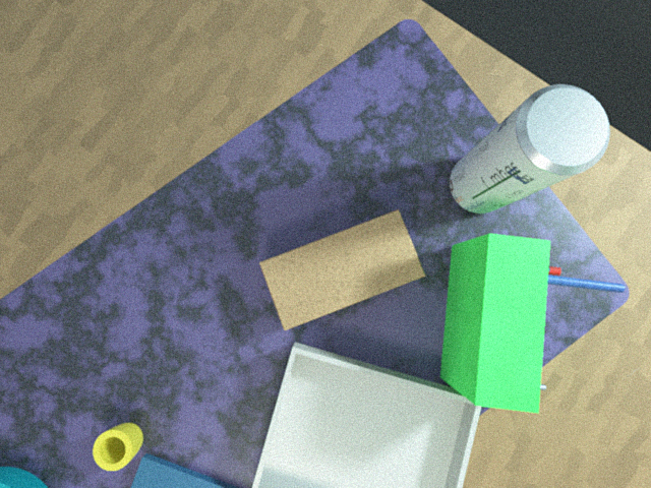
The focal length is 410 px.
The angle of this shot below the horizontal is 84 deg.
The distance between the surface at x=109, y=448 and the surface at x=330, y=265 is 23.0 cm.
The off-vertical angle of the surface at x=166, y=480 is 90 deg.
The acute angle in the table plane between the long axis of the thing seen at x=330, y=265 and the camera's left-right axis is 21 deg.
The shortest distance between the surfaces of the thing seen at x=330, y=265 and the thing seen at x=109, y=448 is 14.5 cm.
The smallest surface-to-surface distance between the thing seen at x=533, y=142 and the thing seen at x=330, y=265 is 5.4 cm.
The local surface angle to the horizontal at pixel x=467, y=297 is 90 deg.
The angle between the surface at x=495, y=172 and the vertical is 0 deg.
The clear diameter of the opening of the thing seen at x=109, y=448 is 2.0 cm.
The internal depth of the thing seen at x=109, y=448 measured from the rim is 1.9 cm.
